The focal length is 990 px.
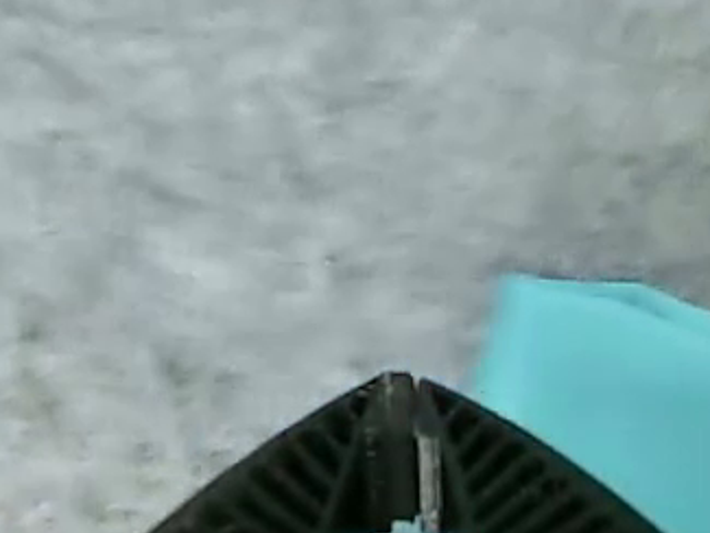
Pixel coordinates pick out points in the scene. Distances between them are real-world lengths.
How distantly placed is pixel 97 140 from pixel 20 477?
0.056 m

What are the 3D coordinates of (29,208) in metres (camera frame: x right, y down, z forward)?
(-0.051, -0.009, 0.162)

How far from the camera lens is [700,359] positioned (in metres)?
0.162

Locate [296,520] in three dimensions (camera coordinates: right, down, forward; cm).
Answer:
(-0.6, 2.5, 10.0)

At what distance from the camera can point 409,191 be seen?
0.161m

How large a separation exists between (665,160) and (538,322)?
0.034 m

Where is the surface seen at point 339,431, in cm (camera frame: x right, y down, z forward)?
(-0.2, 1.9, 11.7)

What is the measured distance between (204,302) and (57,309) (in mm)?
23

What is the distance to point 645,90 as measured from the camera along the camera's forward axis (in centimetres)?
15.7

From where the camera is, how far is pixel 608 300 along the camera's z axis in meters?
0.163

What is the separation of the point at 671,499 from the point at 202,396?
3.17 inches

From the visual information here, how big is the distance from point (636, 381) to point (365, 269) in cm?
4.9

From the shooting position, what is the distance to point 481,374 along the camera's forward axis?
0.547 ft

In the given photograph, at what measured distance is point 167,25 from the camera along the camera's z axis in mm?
157

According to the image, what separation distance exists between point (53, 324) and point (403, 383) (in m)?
0.069

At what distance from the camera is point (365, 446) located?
0.113 meters

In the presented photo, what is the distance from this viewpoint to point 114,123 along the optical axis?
0.160m

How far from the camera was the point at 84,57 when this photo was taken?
158 mm
